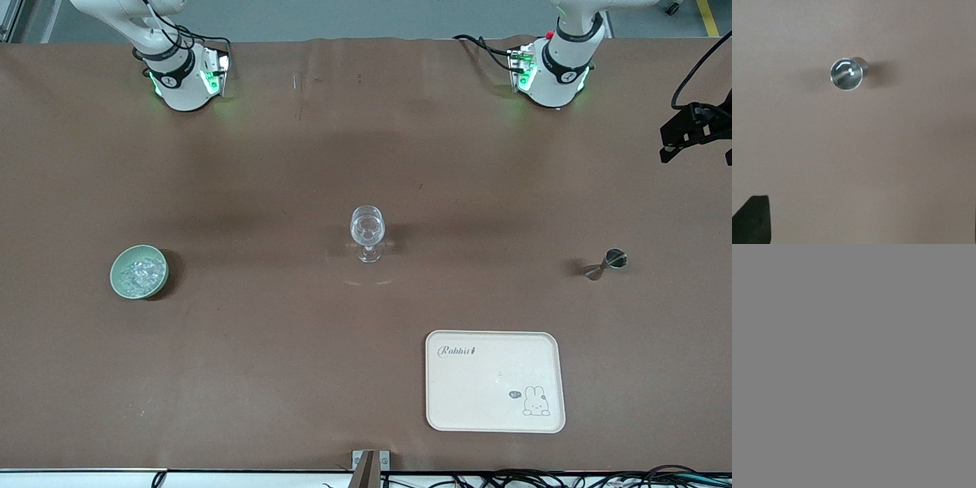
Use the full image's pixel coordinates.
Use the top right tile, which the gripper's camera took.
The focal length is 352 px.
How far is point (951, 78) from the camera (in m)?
0.621
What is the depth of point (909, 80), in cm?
62.4
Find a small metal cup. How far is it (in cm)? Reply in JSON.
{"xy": [847, 73], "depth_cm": 52.0}
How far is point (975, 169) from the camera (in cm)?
64.2
